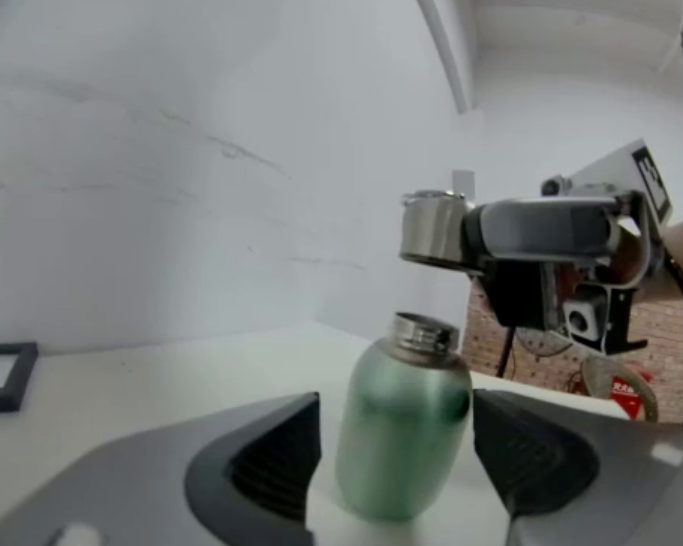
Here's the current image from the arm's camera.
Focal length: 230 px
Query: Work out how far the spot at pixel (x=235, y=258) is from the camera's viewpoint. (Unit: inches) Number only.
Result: 14.1
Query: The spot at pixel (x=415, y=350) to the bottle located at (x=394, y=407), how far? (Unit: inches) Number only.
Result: 1.1
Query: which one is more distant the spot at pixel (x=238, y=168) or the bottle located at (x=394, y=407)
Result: spot at pixel (x=238, y=168)
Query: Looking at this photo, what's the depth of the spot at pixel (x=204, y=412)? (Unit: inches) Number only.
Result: 7.0
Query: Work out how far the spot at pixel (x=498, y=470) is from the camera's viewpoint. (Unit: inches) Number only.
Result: 2.6
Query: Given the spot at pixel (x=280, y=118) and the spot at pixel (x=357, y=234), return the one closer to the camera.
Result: spot at pixel (x=280, y=118)
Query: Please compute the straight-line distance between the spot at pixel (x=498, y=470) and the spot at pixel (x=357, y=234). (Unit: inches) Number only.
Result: 22.5
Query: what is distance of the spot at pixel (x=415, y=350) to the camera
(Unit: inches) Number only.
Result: 3.7
